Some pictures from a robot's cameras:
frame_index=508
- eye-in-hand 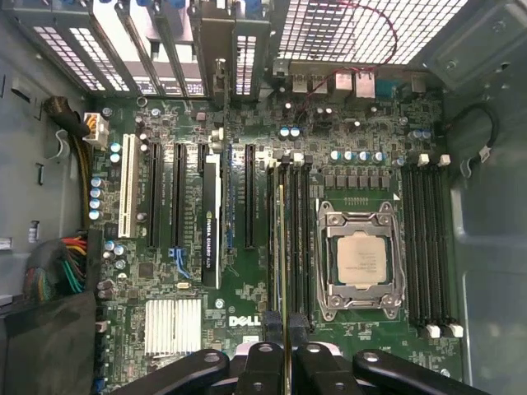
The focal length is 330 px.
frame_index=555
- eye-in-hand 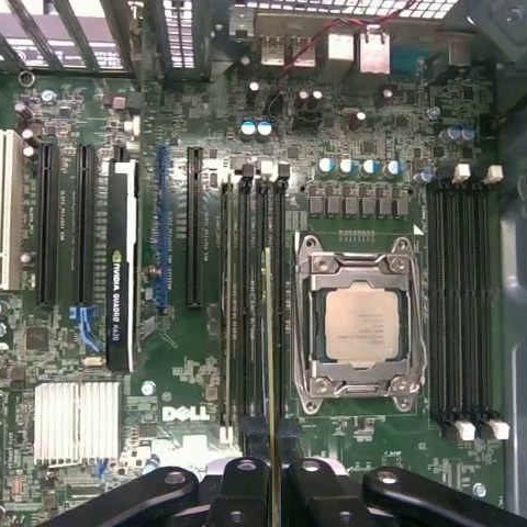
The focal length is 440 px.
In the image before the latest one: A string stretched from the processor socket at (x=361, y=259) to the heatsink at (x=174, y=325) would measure 16.5 cm.
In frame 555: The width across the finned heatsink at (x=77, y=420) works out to 4.3 cm.
